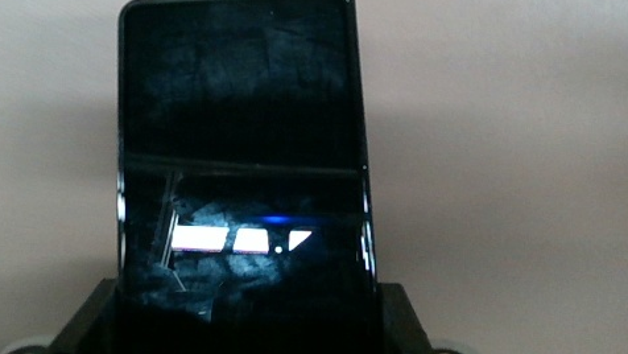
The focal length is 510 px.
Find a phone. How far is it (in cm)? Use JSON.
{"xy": [251, 312], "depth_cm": 13.0}
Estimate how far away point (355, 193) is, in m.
0.133
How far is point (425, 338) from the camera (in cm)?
12.0
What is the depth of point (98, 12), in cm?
19.2
